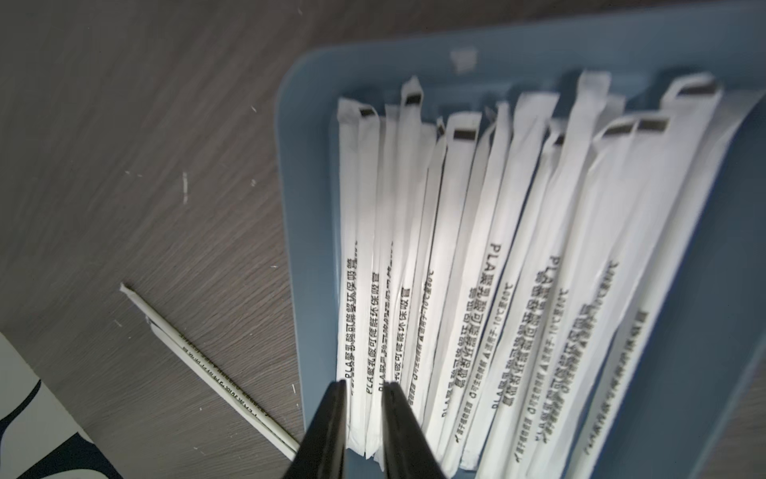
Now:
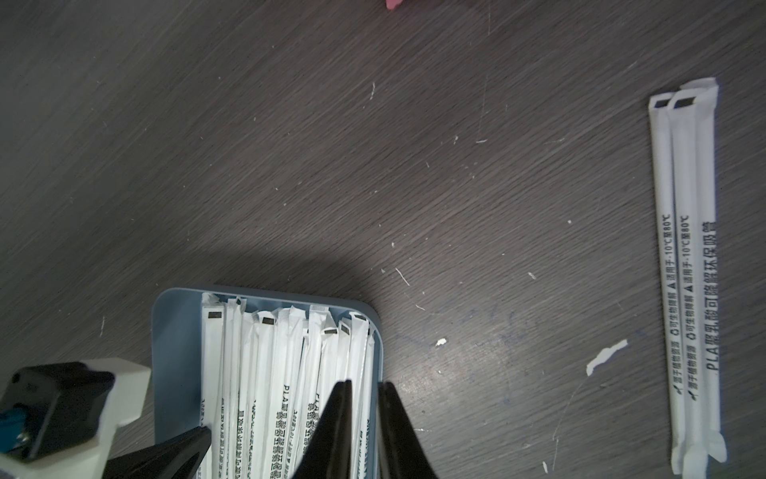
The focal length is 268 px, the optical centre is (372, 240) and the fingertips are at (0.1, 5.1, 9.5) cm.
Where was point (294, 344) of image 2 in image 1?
[521, 169]
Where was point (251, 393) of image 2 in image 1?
[424, 261]
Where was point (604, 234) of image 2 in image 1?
out of view
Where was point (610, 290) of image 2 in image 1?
out of view
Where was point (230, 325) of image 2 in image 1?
[392, 148]
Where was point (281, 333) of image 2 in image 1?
[492, 154]
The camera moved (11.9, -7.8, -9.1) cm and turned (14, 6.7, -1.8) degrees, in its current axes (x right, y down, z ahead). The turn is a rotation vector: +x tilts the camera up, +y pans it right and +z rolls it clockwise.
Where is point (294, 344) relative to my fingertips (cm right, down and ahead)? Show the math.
Same point in image 1: (521, 169)
Lens distortion: small
With the camera's turn undone = (521, 169) rotated by (-14, -6.7, 1.8) degrees = (479, 242)
Parallax in x = 479 - 294 = 185 px
Pixels from centre = 479 - 372 = 107 px
Depth = (focal length * move right - pixels from centre * move ahead) / parallax = (268 * 11.9 - 107 * (-9.1)) / 185 = (3189.2 - (-973.7)) / 185 = 4162.9 / 185 = 22.5 cm
Right of the camera: about -6.5 cm
Down from the camera: about 8.1 cm
Offset = (right, down, depth) - fingertips = (-6.5, 8.1, 22.5) - (0.1, 5.1, 9.5) = (-6.6, 3.0, 13.0) cm
Would the fingertips close on that exact spot? no
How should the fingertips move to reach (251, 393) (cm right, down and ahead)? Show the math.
Same point in image 1: (424, 261)
Lens distortion: small
With the camera's turn undone = (424, 261) rotated by (-14, -6.7, 1.8) degrees = (392, 330)
Parallax in x = 392 - 251 = 141 px
Pixels from centre = 392 - 372 = 20 px
Depth = (focal length * move right - pixels from centre * move ahead) / parallax = (268 * 11.9 - 20 * (-9.1)) / 141 = (3189.2 - (-182)) / 141 = 3371.2 / 141 = 23.9 cm
Right of the camera: about -10.8 cm
Down from the camera: about 12.7 cm
Offset = (right, down, depth) - fingertips = (-10.8, 12.7, 23.9) - (0.1, 5.1, 9.5) = (-10.9, 7.6, 14.4) cm
Would the fingertips close on that exact spot? no
